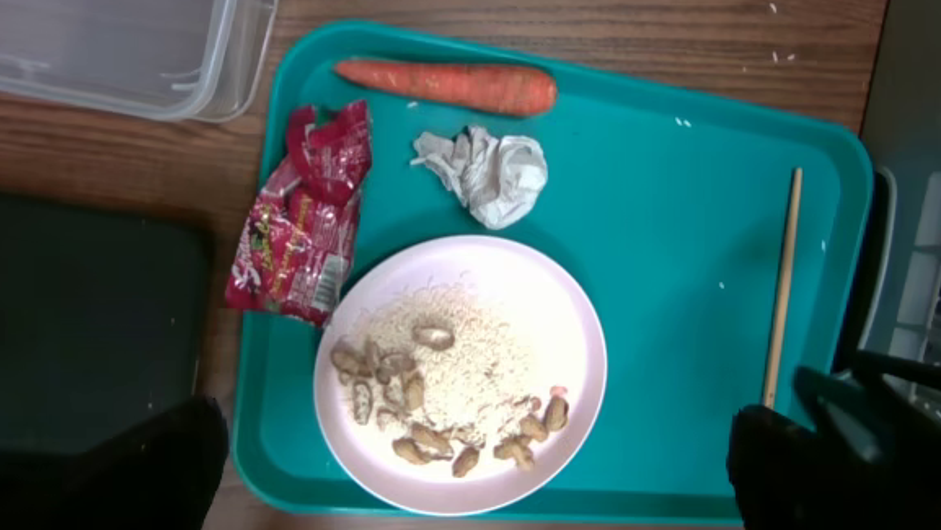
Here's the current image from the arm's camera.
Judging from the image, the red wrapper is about 0.114 m long.
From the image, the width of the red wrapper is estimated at 0.055 m.
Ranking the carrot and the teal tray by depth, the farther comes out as the teal tray.
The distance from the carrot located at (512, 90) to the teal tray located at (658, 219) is 0.139 m.
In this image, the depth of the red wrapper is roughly 0.301 m.
